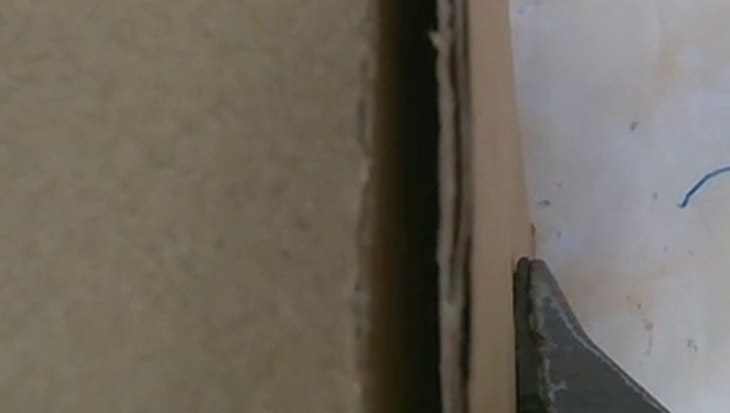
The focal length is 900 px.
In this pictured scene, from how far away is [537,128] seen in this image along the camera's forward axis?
220 millimetres

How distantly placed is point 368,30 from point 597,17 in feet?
0.566

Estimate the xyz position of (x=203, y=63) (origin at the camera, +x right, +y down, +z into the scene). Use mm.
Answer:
(-10, -9, 62)

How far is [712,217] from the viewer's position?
0.669ft

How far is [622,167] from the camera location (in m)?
0.212

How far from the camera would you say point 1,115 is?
6.4cm

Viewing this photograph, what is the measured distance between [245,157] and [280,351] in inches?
0.49

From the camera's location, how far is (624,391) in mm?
91

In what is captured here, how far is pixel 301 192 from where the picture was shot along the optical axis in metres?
0.059

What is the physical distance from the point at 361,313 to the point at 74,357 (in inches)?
0.69

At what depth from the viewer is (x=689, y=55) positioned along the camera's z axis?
0.211 metres

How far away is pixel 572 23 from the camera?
22.1cm

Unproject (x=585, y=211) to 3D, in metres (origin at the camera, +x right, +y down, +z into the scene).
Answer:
(0.053, 0.001, 0.214)

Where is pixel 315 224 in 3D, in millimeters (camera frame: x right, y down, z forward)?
(-3, 1, 58)

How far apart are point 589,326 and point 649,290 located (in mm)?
17

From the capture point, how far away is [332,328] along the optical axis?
5.6 cm
